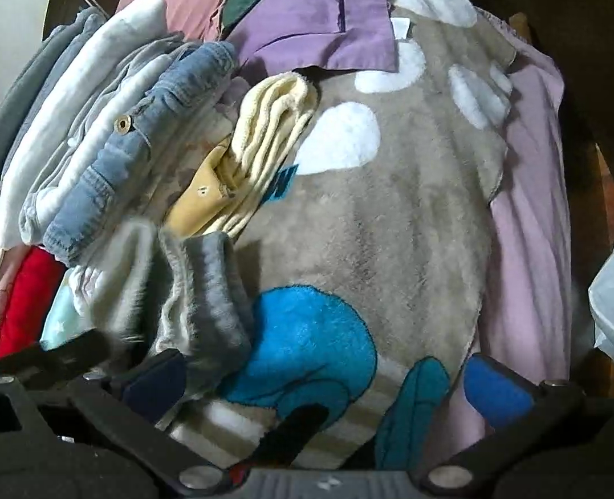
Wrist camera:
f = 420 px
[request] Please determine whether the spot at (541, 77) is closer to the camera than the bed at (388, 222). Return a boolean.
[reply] False
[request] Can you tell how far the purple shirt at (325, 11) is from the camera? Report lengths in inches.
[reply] 13 inches
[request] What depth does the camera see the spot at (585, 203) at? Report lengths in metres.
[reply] 0.53 metres
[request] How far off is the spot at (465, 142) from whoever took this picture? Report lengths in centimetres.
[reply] 32 centimetres
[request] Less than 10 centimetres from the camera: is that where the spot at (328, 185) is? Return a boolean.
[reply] False
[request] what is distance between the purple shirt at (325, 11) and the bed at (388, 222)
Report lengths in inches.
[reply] 8 inches
